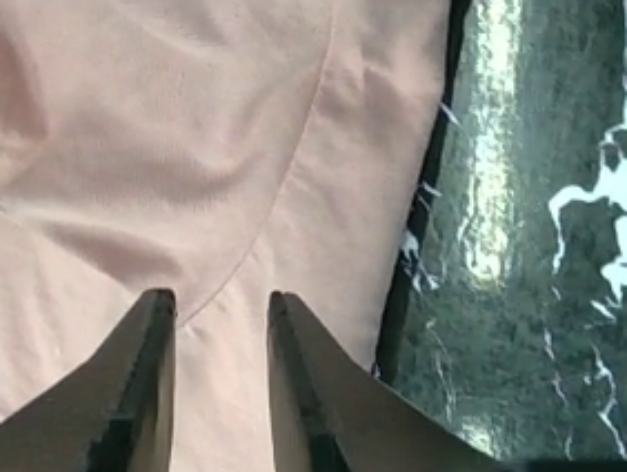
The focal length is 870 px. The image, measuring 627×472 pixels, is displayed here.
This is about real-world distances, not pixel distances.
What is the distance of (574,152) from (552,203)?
0.049ft

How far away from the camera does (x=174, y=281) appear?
27.1 centimetres

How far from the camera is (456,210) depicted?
0.753 ft

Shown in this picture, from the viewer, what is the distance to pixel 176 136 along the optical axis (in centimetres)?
24.9

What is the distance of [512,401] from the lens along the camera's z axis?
0.814 ft

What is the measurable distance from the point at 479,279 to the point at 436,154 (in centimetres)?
3.6

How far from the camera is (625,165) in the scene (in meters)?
0.20

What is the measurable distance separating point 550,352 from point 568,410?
0.058 ft

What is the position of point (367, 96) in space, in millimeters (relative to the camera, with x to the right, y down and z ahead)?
(13, -34, 211)

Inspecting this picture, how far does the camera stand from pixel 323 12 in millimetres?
193

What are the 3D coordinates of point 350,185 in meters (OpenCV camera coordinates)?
(0.009, -0.013, 0.222)

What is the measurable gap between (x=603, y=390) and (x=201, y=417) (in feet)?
0.45

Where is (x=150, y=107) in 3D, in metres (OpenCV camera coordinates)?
(-0.048, -0.038, 0.253)

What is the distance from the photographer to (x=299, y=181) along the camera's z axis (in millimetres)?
226

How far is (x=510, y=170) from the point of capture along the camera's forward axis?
0.21 m

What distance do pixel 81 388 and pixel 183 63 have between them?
146 millimetres

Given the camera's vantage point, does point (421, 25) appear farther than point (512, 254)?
No

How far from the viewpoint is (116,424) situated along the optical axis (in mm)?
95
